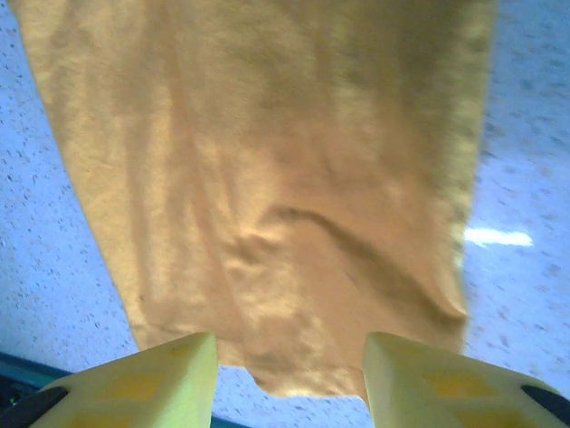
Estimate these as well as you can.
The real-world distance between the orange fabric located at (265, 161) and the spot at (375, 389) is approximately 10.4 centimetres.
The camera is separated from the spot at (497, 214) by 13.1 centimetres.
The orange fabric located at (265, 161) has a depth from the camera of 15.9 centimetres.
Looking at the spot at (51, 162) and the spot at (397, 119), the one further back is the spot at (51, 162).
Of the spot at (375, 389) and the spot at (68, 150), the one farther from the camera is the spot at (68, 150).
From the look of it, the spot at (117, 172) is 19.6 centimetres from the camera.
The spot at (283, 413) lies at roughly 23.3 centimetres from the camera.
